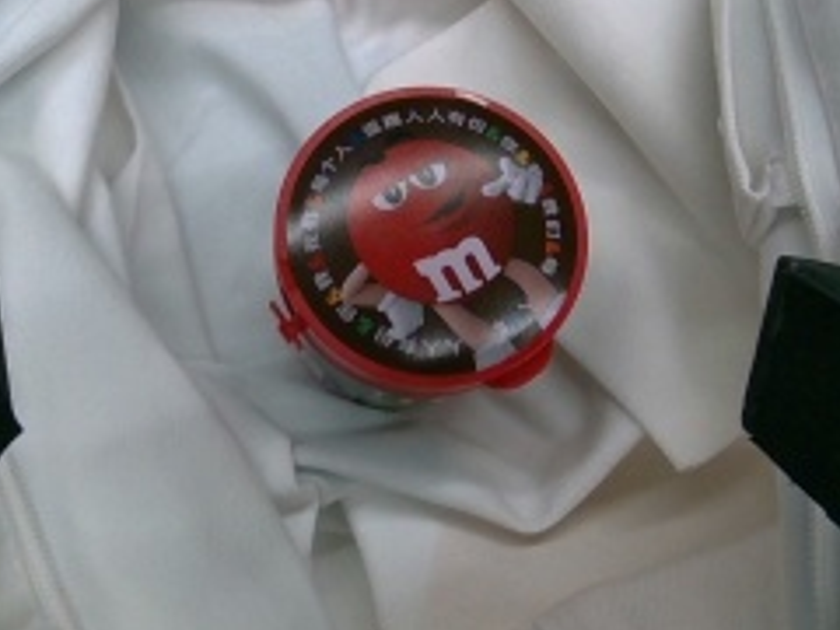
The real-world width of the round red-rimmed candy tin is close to 6 cm.
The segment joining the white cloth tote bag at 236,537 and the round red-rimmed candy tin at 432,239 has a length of 7 cm.
